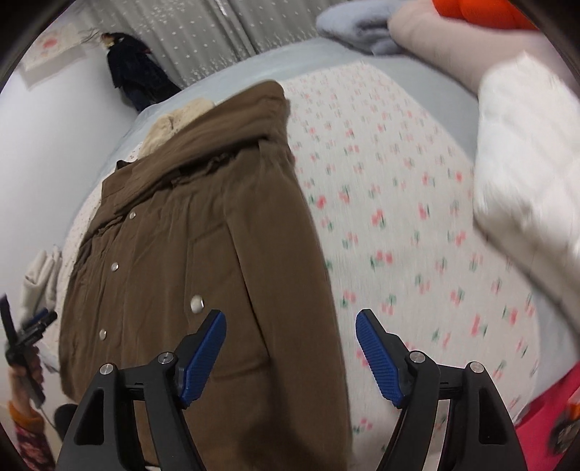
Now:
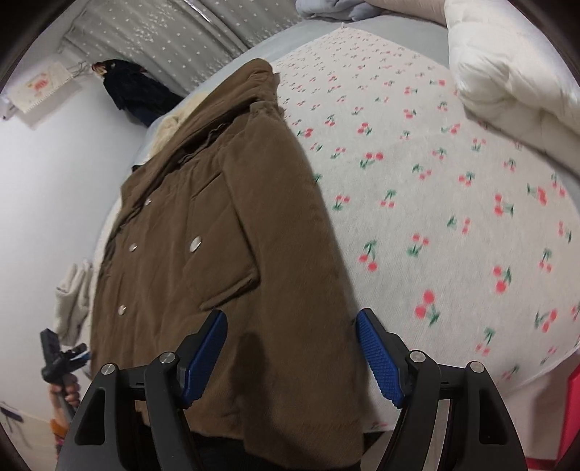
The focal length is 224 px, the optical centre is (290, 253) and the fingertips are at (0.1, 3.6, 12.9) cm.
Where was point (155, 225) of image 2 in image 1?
[143, 254]
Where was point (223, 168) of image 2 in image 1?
[227, 220]
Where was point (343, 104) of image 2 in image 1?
[359, 175]
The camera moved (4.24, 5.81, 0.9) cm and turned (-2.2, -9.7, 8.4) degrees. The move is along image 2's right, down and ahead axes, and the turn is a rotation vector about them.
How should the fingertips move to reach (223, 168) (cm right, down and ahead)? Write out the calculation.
Match in image 1: (227, 220)
Lens distortion: too large to triangulate
Estimated depth: about 21.8 cm
Right of the camera: about -7.2 cm
Down from the camera: about -9.0 cm
From the fingertips = (right, down, depth) - fingertips = (-7.2, -9.0, 21.8) - (0.1, 3.6, 12.9) = (-7.3, -12.6, 8.9) cm
Would closing now pinch that exact spot? no
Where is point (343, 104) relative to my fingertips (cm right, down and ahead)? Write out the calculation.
Match in image 1: (359, 175)
Lens distortion: too large to triangulate
Estimated depth: about 20.8 cm
Right of the camera: about 6.0 cm
Down from the camera: about -16.9 cm
From the fingertips = (right, down, depth) - fingertips = (6.0, -16.9, 20.8) - (0.1, 3.6, 12.9) = (5.9, -20.5, 7.9) cm
Would closing now pinch that exact spot? no
